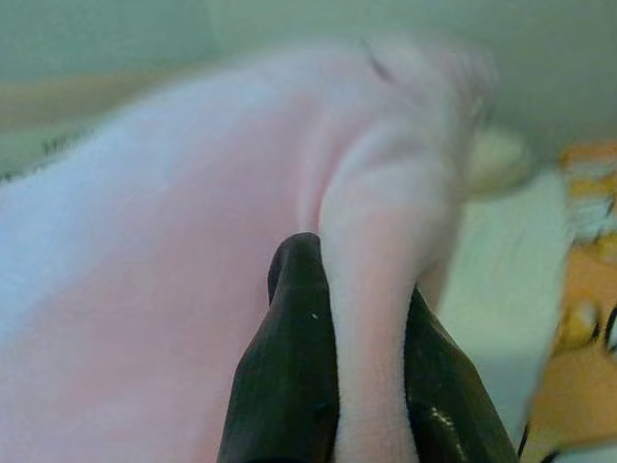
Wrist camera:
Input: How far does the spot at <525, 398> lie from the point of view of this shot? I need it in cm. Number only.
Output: 38.1
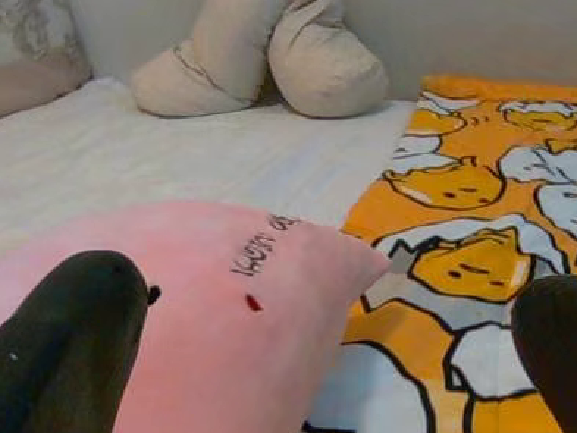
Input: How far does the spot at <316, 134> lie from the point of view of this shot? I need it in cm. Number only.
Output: 90.6
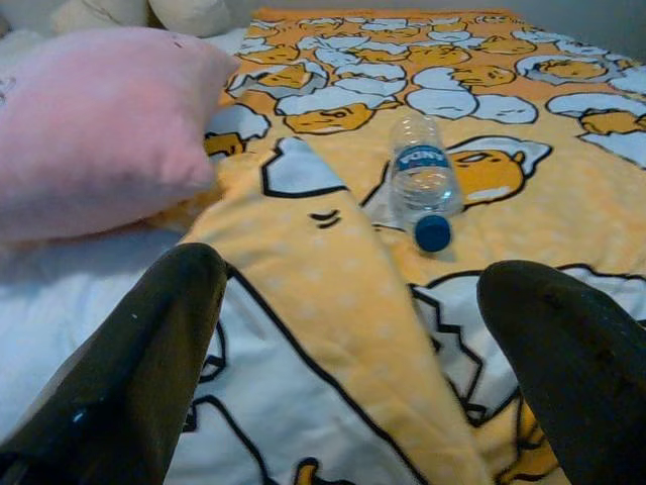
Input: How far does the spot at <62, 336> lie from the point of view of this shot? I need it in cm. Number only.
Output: 30.8
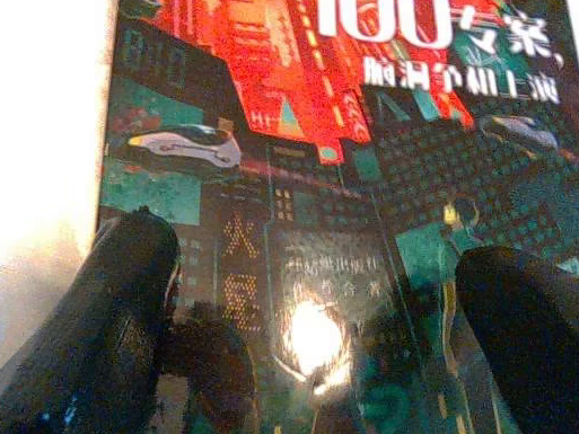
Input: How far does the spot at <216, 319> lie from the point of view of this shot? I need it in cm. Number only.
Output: 9.7
